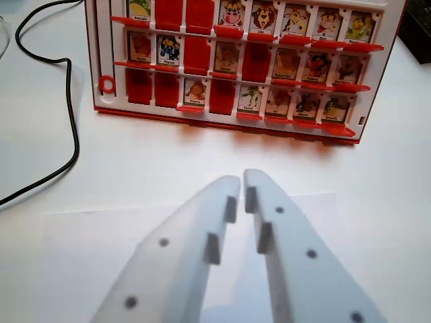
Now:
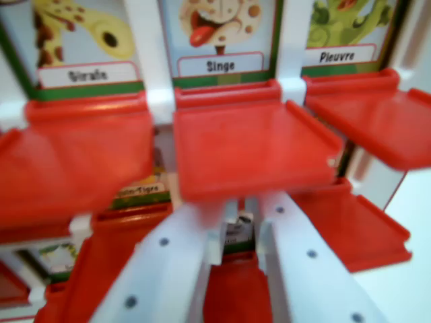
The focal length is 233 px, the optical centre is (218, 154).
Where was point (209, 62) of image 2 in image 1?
[320, 37]
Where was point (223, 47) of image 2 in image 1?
[325, 33]
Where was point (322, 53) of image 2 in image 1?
[350, 40]
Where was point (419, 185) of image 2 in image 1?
[401, 129]
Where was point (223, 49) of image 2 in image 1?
[325, 34]
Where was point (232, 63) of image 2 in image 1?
[326, 38]
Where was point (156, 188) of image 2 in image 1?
[290, 76]
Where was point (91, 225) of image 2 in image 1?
[271, 79]
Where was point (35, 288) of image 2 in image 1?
[234, 108]
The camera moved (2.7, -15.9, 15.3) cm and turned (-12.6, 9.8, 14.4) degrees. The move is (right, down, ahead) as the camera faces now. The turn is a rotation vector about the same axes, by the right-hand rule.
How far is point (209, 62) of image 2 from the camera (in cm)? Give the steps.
In image 1: (320, 37)
Lens distortion: small
Without the rotation = (320, 37) rotated by (12.6, -9.8, -14.4) degrees = (246, -48)
Parallax in y = -48 - 62 = -110 px
Pixels from centre = -48 - 154 = -202 px
Depth = (focal length * move down - pixels from centre * move ahead) / parallax = (233 * (-15.9) - (-202) * 15.3) / (-110) = (-3704.7 - (-3090.6)) / (-110) = -614.1 / (-110) = 5.6 cm
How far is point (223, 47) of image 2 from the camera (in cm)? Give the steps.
In image 1: (325, 33)
Lens distortion: small
Without the rotation = (325, 33) rotated by (12.6, -9.8, -14.4) degrees = (251, -54)
Parallax in y = -54 - 47 = -101 px
Pixels from centre = -54 - 154 = -208 px
Depth = (focal length * move down - pixels from centre * move ahead) / parallax = (233 * (-15.9) - (-208) * 15.3) / (-101) = (-3704.7 - (-3182.4)) / (-101) = -522.3 / (-101) = 5.2 cm
